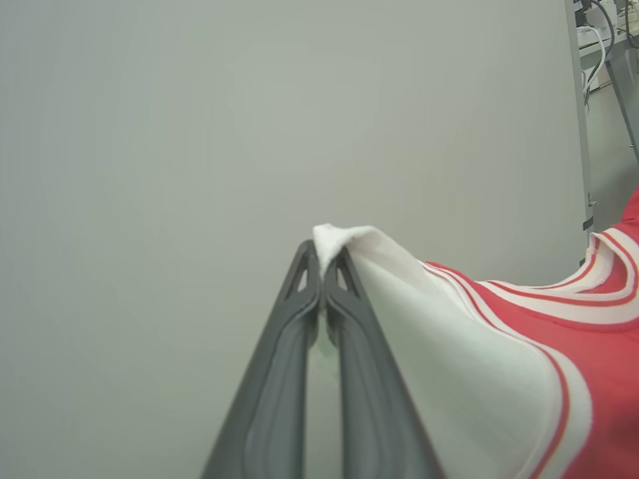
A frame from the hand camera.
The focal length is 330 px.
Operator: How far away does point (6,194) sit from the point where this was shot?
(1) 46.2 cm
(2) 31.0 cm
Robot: (2) 31.0 cm
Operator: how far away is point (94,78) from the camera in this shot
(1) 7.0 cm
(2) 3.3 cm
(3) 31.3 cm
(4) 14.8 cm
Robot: (3) 31.3 cm
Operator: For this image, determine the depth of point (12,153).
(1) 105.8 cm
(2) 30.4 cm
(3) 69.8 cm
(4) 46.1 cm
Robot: (2) 30.4 cm
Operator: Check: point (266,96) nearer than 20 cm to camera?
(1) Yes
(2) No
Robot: (2) No
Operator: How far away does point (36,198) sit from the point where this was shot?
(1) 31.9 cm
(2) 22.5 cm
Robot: (1) 31.9 cm
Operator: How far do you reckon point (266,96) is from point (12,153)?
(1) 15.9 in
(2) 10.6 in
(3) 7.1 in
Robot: (2) 10.6 in
